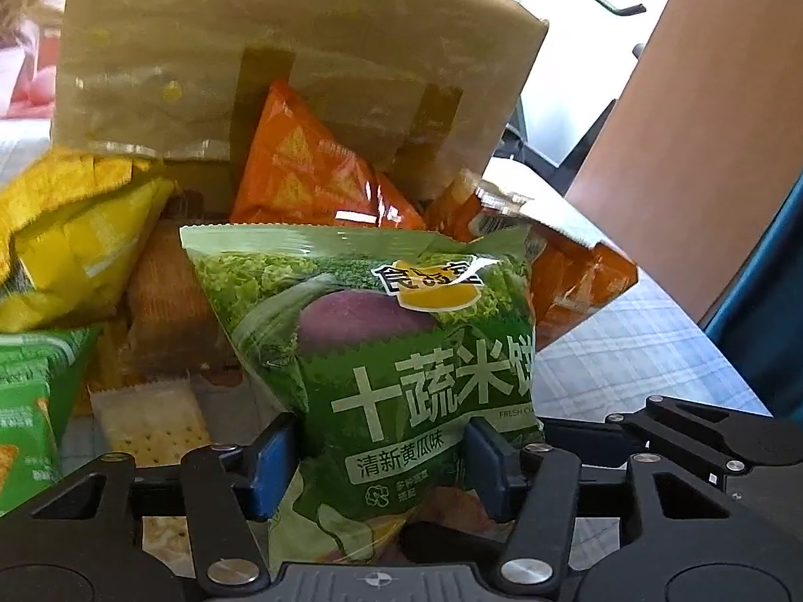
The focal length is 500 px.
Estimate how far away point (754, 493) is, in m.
0.141
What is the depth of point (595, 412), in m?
0.325
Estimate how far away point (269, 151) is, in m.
0.229
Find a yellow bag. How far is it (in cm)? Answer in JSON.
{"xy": [50, 249], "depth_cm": 16.7}
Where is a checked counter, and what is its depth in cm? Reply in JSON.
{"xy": [621, 362], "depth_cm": 38.6}
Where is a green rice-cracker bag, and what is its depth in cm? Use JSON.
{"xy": [390, 362], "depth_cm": 12.8}
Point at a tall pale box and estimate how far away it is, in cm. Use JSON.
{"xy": [281, 56], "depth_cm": 24.1}
